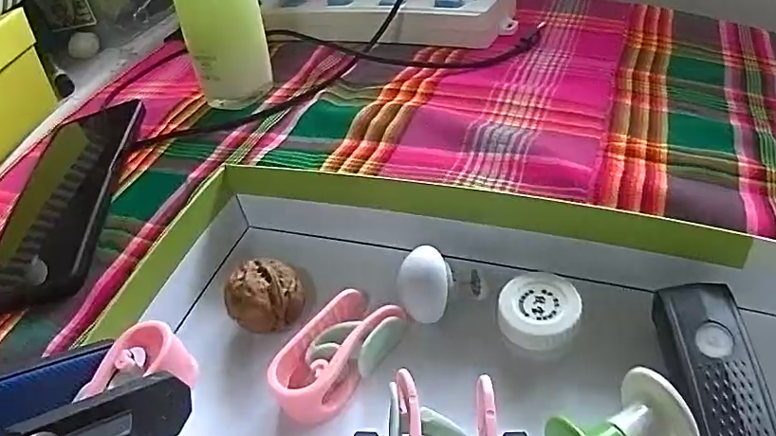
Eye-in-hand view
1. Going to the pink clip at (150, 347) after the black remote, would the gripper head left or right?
left
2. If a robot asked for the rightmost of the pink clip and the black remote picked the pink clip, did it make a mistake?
yes
